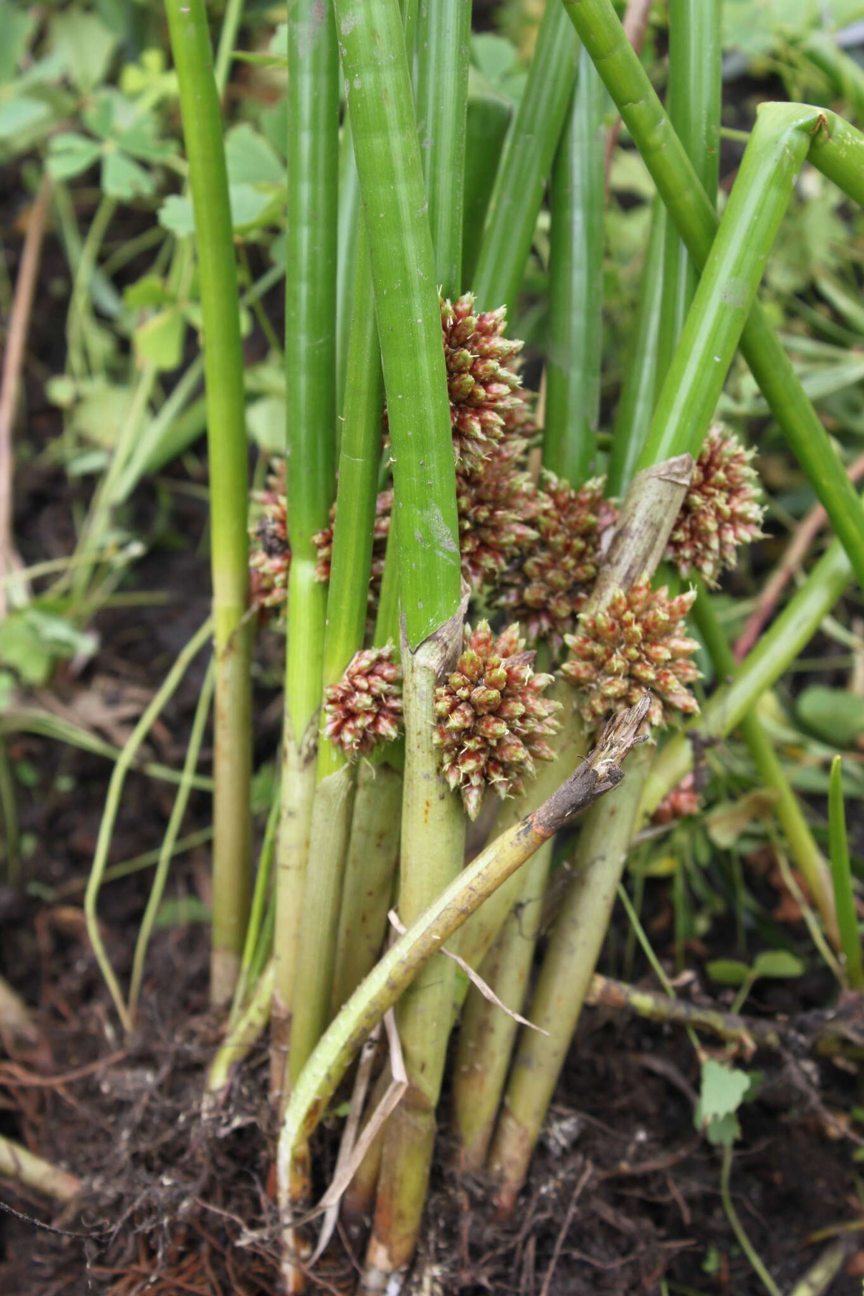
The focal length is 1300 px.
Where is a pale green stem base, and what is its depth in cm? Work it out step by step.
Location: (566, 980)
Opposite edges: (504, 1209), (636, 750)
Span in the image = √((636 - 504)² + (1209 - 750)²) = 478 px
Real span ≈ 5.4 cm
Distance = focal length × real span / span in the image = 1300 × 5.4 / 478 = 14.7 cm
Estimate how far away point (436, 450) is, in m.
0.117
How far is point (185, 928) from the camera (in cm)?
20.2
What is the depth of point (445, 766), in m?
0.123
